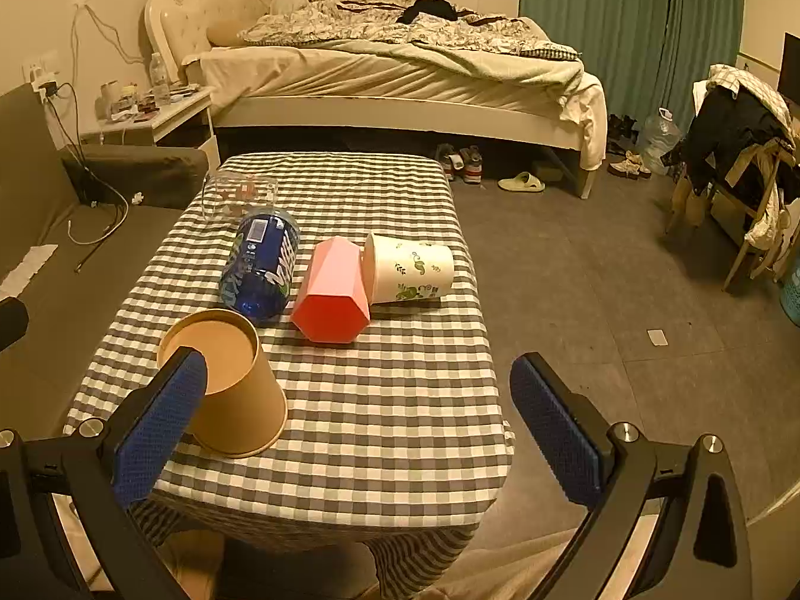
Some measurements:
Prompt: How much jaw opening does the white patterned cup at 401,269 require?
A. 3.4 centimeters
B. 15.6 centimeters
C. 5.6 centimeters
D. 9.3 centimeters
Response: C

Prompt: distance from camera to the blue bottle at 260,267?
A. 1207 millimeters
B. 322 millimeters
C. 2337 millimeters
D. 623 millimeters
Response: B

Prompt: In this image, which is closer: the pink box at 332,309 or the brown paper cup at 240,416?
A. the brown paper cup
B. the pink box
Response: A

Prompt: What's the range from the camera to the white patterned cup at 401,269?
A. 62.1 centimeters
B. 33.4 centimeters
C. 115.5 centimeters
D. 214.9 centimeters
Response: B

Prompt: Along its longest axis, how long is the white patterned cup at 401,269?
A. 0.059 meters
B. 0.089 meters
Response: B

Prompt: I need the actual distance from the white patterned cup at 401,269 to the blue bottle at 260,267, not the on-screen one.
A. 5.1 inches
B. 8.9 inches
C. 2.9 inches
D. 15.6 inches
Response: A

